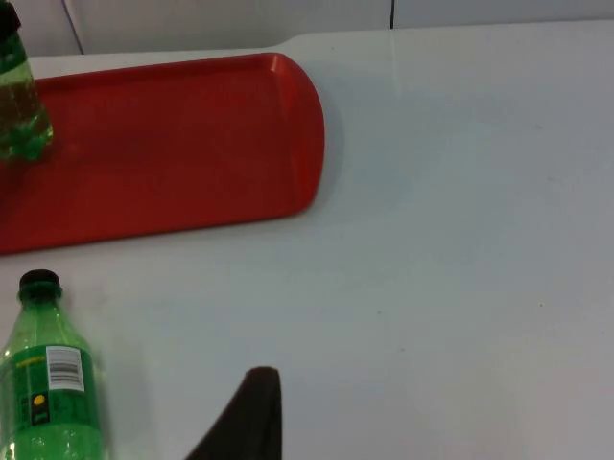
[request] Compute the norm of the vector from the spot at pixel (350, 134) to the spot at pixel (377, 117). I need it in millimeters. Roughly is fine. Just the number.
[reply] 40
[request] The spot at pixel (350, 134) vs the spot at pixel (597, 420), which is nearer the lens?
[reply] spot at pixel (597, 420)
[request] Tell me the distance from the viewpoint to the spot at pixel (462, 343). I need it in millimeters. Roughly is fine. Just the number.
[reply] 437
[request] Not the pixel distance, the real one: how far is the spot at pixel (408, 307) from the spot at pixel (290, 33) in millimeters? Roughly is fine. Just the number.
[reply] 429
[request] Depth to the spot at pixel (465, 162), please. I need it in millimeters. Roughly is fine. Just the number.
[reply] 564
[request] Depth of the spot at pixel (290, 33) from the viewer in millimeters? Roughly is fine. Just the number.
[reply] 734
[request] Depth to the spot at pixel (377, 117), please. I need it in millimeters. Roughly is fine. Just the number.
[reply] 618
